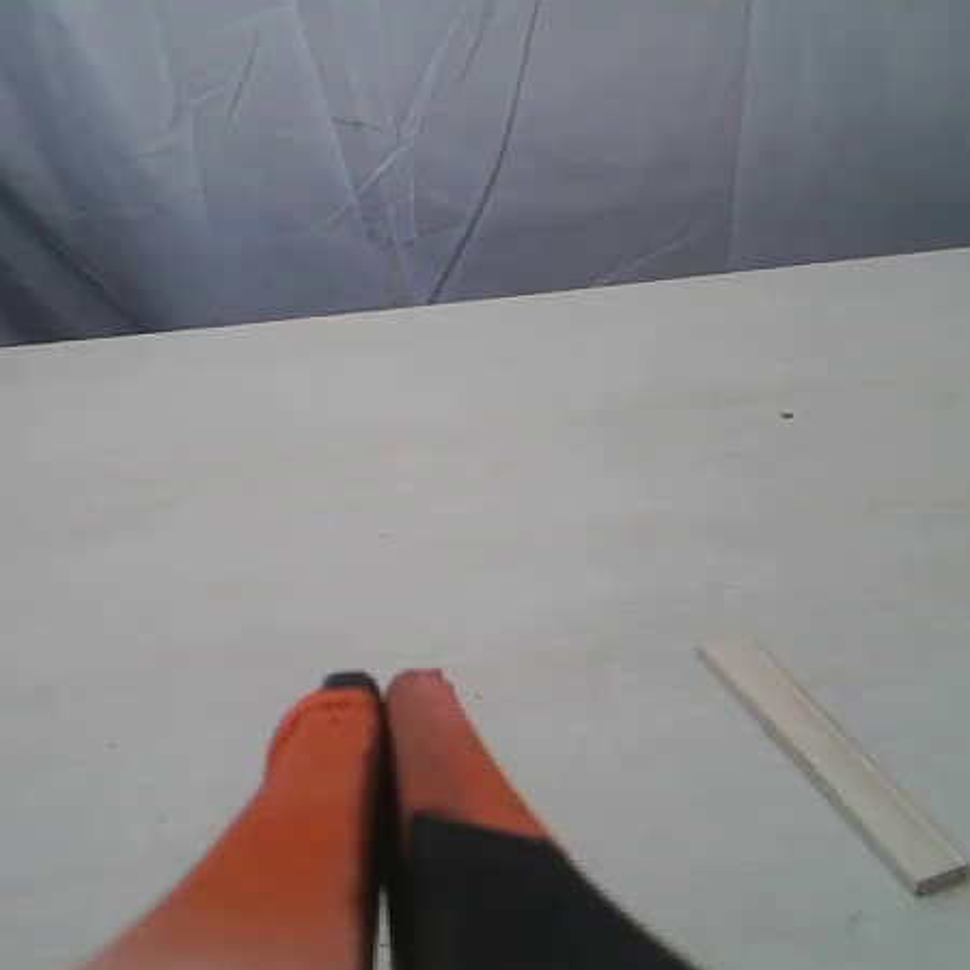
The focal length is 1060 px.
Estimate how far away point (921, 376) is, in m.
0.571
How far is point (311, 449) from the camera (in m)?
0.546
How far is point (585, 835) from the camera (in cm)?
32.7
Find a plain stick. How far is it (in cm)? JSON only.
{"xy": [833, 759], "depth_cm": 34.4}
